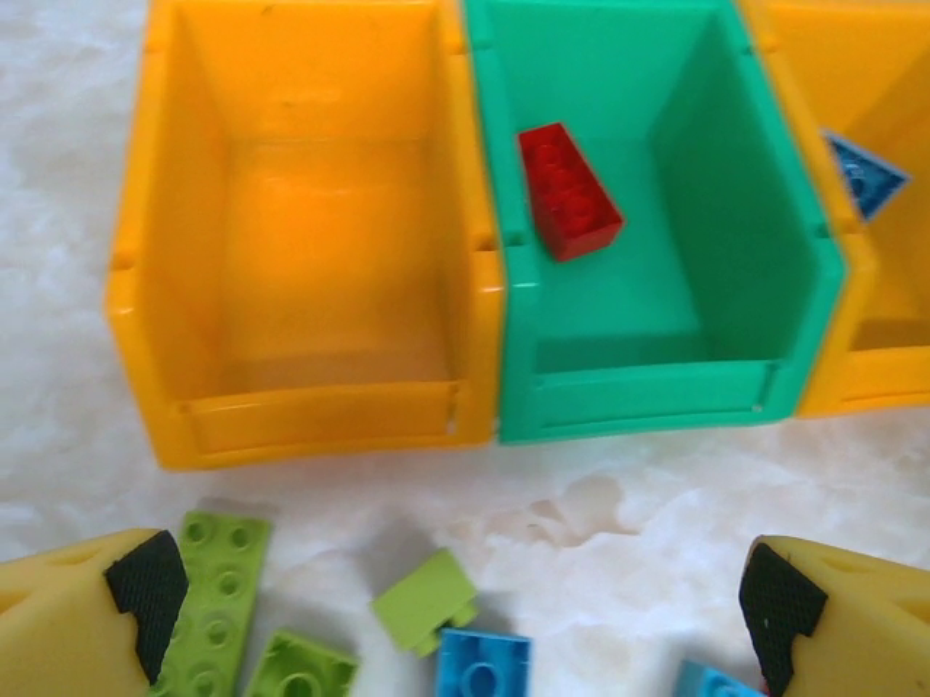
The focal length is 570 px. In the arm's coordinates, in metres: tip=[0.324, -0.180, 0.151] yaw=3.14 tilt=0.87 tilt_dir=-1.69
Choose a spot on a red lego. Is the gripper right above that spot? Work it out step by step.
Red lego: pixel (570, 189)
Going straight down, the gripper lands at: (415, 581)
Gap right in the picture ≈ 0.066 m
Gap up in the picture ≈ 0.170 m
Picture right, in the arm's axes = (cos(yaw), sin(yaw)) = (cos(3.14), sin(3.14)) = (-1.000, 0.002)
Picture up, in the arm's axes = (-sin(yaw), cos(yaw)) = (-0.002, -1.000)
Move = gap right × picture right + gap up × picture up = 0.066 × (-1.000, 0.002) + 0.170 × (-0.002, -1.000) = (-0.066, -0.170) m
Target = tip + move = (0.324, -0.180) + (-0.066, -0.170) = (0.258, -0.350) m
Distance to move = √((-0.066)² + (-0.170)²) = 0.182 m
Lined up (within 0.02 m)? 0.182 ≥ 0.02, so no
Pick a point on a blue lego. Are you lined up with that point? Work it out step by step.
Blue lego: pixel (868, 174)
Going straight down, the gripper lands at: (415, 581)
Gap right in the picture ≈ 0.216 m
Gap up in the picture ≈ 0.186 m
Picture right, in the arm's axes = (cos(yaw), sin(yaw)) = (cos(3.14), sin(3.14)) = (-1.000, 0.002)
Picture up, in the arm's axes = (-sin(yaw), cos(yaw)) = (-0.002, -1.000)
Move = gap right × picture right + gap up × picture up = 0.216 × (-1.000, 0.002) + 0.186 × (-0.002, -1.000) = (-0.216, -0.186) m
Target = tip + move = (0.324, -0.180) + (-0.216, -0.186) = (0.108, -0.366) m
Distance to move = √((-0.216)² + (-0.186)²) = 0.285 m
Lined up (within 0.02 m)? 0.285 ≥ 0.02, so no
